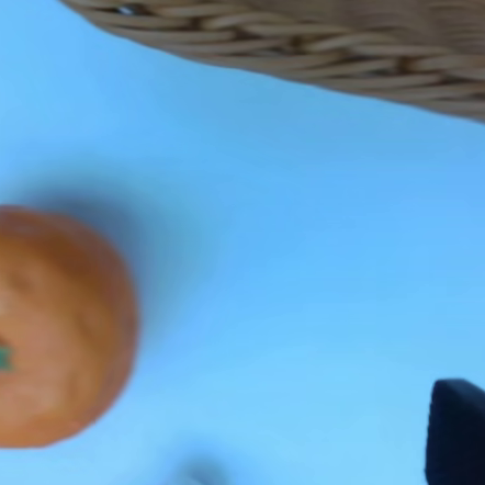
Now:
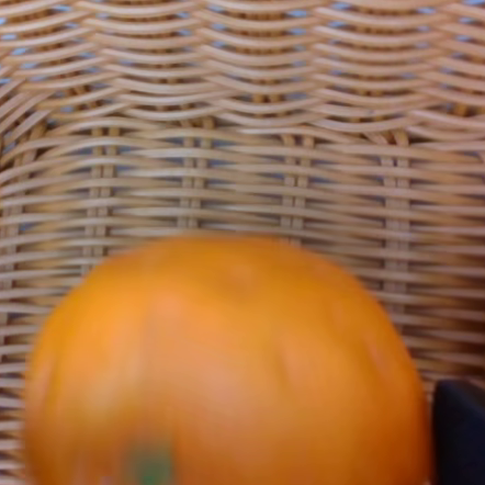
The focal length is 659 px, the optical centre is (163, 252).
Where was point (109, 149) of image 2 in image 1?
out of view
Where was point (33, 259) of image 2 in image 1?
out of view
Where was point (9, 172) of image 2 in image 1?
out of view
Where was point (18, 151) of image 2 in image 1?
out of view
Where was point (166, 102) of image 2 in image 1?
out of view
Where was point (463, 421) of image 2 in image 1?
on the gripper
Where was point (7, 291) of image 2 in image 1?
out of view
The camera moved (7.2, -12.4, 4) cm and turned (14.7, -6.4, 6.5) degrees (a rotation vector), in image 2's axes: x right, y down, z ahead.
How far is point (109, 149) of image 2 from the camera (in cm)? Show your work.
Match in image 1: out of view, so can't triangulate
Depth ≈ 18.4 cm
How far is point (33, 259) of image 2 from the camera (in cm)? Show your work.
Match in image 1: out of view, so can't triangulate
Depth ≈ 18.4 cm
